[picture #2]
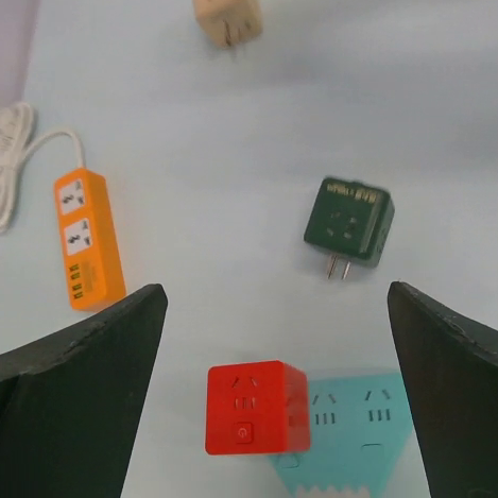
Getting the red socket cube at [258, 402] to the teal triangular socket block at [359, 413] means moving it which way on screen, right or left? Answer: Right
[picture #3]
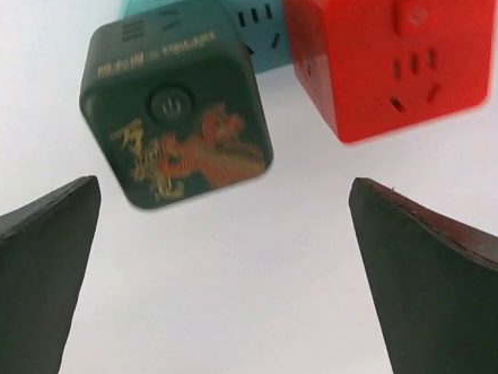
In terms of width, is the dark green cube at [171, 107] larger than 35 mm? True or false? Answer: True
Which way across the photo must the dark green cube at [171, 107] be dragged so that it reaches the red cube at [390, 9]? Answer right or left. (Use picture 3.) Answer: Right
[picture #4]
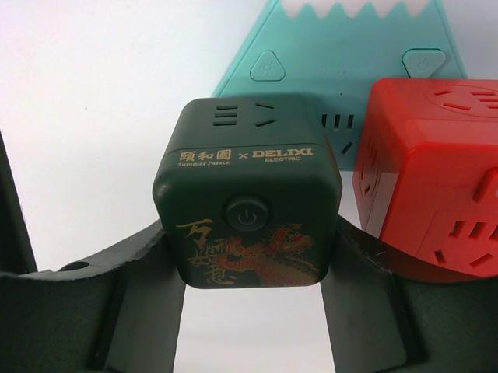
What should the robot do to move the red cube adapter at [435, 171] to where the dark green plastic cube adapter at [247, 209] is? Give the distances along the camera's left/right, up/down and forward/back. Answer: Left: 55 mm, then down: 11 mm, then forward: 1 mm
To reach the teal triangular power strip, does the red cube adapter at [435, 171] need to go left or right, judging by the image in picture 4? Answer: Left
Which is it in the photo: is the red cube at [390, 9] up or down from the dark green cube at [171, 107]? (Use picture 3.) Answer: Up
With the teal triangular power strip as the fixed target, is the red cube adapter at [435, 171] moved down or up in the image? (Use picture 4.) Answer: Up
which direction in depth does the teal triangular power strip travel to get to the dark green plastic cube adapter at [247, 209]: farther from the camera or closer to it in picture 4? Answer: Closer
